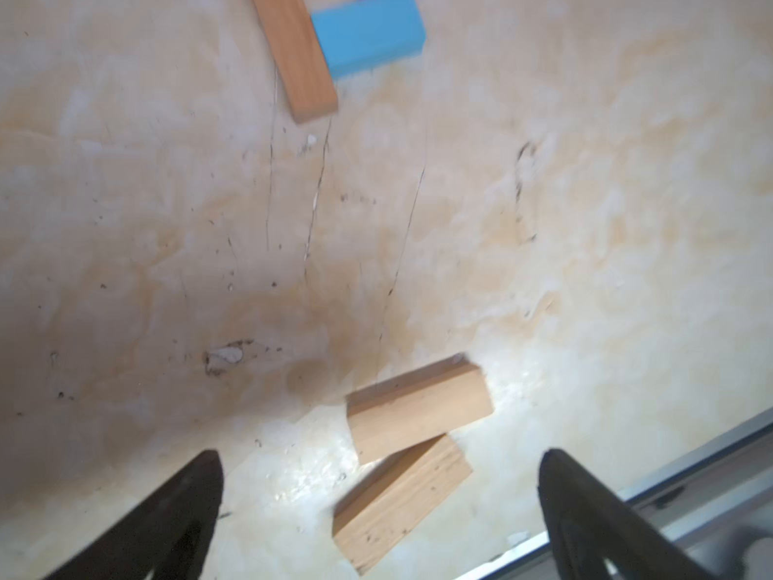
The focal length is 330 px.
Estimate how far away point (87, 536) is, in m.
0.16
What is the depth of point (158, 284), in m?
0.17
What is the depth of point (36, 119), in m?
0.17
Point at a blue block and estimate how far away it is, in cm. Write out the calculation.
Position in the image: (369, 32)
Endpoints: (321, 47), (420, 17)
Span in the image = sqrt((420 - 321)**2 + (47 - 17)**2) = 103 px
Real span ~ 5.7 cm
Depth = focal length * real span / span in the image = 330 * 5.7 / 103 = 18.3 cm
